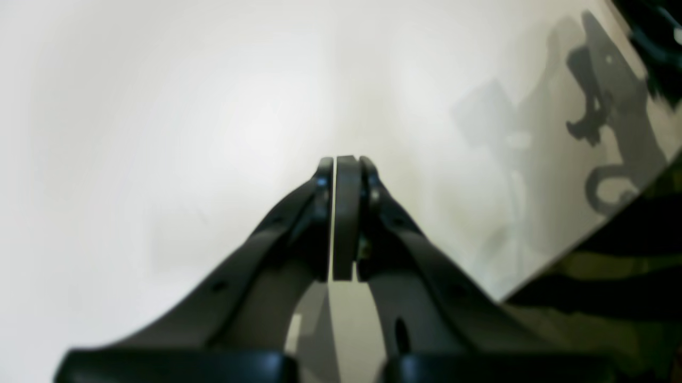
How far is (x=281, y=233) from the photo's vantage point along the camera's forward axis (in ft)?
0.257

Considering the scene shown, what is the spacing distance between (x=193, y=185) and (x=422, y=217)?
0.129 meters

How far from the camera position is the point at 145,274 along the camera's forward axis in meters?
0.129

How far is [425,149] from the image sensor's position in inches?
7.38

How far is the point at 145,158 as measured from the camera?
136 mm

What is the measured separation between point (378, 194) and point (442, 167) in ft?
0.358

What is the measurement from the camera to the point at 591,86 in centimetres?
24.7

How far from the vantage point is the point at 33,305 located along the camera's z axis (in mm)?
115

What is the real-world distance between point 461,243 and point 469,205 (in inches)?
1.05

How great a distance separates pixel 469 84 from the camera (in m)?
0.205

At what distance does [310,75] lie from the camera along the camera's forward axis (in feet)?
0.551

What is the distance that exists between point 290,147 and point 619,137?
0.945 feet

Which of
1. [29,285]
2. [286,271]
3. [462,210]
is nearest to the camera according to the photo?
[286,271]

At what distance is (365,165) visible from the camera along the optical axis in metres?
0.103

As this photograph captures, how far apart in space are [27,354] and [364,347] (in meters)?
0.145

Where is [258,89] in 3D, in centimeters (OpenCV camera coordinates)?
(-4.8, -5.7, 15.7)

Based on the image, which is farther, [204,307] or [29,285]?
[29,285]

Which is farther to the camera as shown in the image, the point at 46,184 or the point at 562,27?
the point at 562,27

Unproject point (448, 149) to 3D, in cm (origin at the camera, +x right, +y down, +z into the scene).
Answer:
(6.8, -3.0, 19.3)

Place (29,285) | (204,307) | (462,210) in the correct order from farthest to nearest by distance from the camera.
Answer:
1. (462,210)
2. (29,285)
3. (204,307)

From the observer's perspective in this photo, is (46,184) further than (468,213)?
No

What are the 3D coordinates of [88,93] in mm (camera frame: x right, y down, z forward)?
(-119, -47, 131)

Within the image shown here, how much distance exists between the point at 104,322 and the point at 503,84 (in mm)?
276
